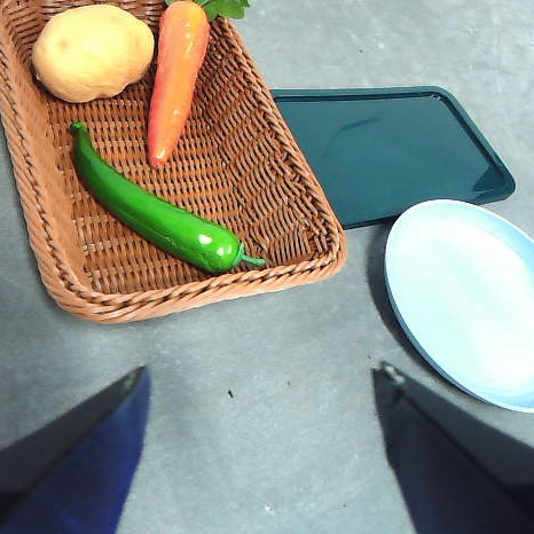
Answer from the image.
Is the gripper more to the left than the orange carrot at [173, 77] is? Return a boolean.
False
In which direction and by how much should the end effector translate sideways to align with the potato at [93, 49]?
Left 12.2 cm.
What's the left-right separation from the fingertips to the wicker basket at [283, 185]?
Right 1.4 cm.
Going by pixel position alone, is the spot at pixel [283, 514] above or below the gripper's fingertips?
Below.
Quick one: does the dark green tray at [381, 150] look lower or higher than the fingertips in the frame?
Higher.
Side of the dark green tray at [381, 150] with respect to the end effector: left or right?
Right.
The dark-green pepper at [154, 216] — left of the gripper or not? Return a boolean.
True
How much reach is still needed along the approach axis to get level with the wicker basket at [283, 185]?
26.8 cm.
